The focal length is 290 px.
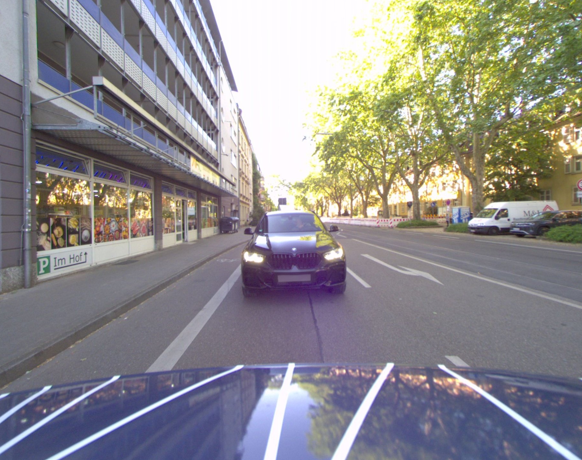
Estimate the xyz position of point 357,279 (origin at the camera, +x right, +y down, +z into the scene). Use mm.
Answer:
(1733, 1258, 7618)

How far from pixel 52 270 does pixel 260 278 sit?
16.8ft

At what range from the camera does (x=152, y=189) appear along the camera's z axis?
11724mm

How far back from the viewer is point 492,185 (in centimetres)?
3282

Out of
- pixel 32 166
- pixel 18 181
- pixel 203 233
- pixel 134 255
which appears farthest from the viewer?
pixel 203 233

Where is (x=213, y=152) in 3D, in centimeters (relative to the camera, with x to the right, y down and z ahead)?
(-602, -611, 2261)

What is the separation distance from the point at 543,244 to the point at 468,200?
99.1 feet

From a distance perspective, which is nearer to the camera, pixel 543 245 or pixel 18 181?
pixel 18 181

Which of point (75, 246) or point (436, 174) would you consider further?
point (436, 174)

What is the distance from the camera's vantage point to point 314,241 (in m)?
6.14

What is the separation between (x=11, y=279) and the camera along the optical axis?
5.47 meters

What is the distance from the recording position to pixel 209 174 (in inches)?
612

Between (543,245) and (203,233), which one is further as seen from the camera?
(203,233)

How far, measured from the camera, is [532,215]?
20.0 m

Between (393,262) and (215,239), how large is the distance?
12.7 m

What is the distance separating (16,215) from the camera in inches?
217

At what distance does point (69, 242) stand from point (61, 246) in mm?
352

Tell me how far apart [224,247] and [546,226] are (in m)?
18.6

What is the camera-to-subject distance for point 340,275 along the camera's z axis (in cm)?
532

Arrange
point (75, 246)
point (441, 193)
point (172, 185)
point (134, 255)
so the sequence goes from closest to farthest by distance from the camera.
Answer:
1. point (75, 246)
2. point (134, 255)
3. point (172, 185)
4. point (441, 193)

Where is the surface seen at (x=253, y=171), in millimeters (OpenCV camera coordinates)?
(-7314, -11673, 57187)

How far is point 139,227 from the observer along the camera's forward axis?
10.7 m

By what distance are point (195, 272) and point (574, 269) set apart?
35.7 feet
